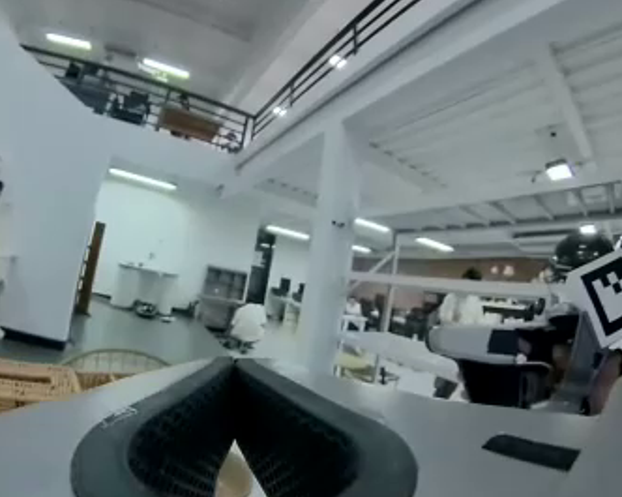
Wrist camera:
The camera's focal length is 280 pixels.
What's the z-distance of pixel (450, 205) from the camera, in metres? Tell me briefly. Estimated at 1.60 m.
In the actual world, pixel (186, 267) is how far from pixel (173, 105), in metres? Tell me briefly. I get 2.97 m.
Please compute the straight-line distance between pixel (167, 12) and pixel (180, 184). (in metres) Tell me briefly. They're about 4.05 m apart.
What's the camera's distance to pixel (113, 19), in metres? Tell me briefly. Somewhere near 4.29 m.
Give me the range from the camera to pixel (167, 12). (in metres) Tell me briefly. About 4.40 m.
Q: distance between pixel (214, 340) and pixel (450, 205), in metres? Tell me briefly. It's about 3.51 m.
